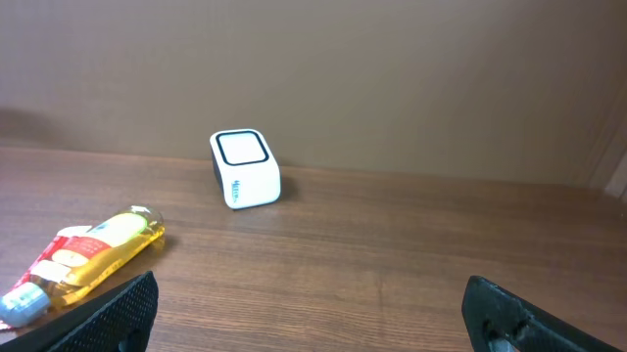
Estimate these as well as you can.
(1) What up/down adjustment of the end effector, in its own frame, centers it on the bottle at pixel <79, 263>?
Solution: 5.3in down.
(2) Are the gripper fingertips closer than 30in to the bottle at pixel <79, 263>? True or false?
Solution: True.
